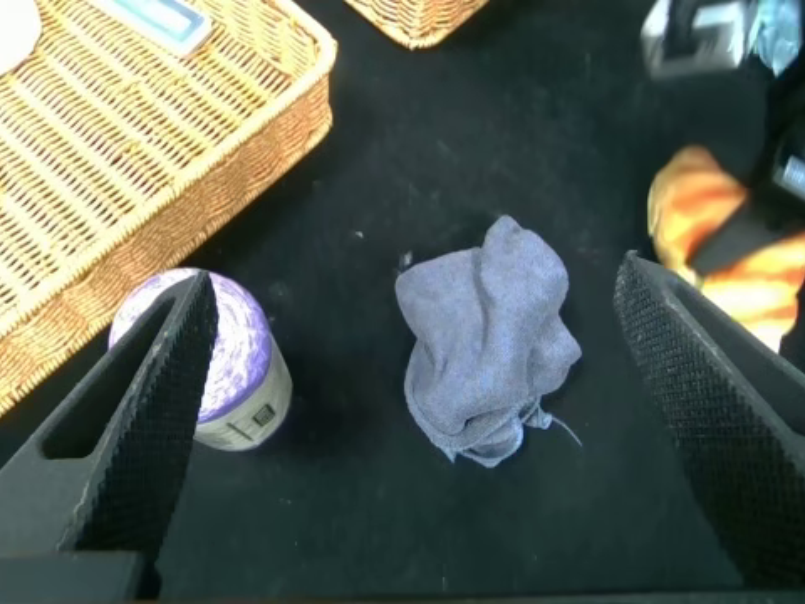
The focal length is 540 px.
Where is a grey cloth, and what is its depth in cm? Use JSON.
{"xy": [495, 353], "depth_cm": 26.9}
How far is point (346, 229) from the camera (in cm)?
35.2
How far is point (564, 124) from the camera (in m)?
0.398
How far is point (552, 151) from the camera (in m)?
0.388
